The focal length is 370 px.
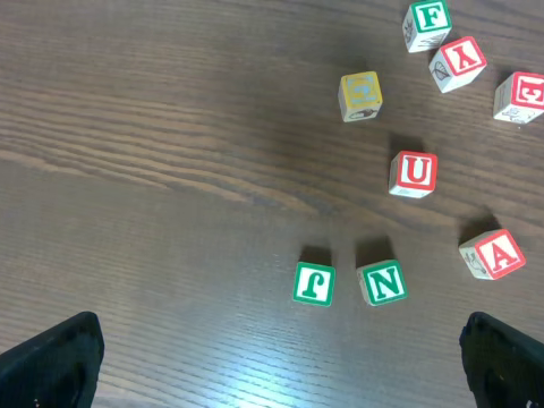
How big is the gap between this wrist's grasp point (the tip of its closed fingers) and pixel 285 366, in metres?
0.235

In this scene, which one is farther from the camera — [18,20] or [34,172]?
[18,20]

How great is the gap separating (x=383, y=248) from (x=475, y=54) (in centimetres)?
18.2

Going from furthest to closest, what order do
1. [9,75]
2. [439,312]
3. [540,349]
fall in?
[9,75] > [439,312] > [540,349]

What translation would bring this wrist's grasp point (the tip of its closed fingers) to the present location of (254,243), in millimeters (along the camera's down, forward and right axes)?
(1, 231, -16)

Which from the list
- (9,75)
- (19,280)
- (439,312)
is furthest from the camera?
(9,75)

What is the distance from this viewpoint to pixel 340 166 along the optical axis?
331 millimetres

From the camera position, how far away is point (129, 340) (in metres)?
0.320

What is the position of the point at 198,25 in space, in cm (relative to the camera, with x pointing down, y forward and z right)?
(-17.8, 36.7, -7.3)

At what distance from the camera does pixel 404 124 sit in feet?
1.091

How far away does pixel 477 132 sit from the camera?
1.068ft

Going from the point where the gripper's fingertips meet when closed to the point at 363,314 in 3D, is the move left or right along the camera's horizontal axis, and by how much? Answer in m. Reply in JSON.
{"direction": "right", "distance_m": 0.076}

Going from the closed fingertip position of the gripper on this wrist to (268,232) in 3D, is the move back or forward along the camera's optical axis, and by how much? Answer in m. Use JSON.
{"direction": "forward", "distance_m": 0.231}

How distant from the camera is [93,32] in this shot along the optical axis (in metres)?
0.375

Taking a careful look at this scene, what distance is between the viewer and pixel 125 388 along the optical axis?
314 mm

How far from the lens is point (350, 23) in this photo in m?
0.354

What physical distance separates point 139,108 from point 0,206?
162 mm

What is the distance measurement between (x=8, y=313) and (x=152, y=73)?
0.259m

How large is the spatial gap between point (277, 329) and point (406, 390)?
0.116m

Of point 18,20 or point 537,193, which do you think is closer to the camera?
point 537,193

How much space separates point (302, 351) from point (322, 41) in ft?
0.936

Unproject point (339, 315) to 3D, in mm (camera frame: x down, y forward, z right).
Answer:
(94, 310, 57)

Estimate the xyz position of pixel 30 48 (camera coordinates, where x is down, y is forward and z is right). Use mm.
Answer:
(-160, 378, -248)

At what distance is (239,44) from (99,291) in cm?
26.6

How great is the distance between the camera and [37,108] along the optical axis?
36.6cm

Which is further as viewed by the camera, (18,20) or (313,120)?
(18,20)

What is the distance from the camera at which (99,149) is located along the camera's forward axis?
0.353 metres
